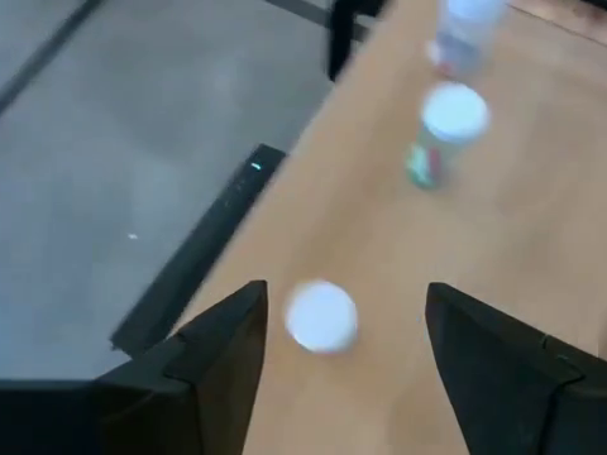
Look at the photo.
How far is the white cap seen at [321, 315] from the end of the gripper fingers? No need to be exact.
4 inches.

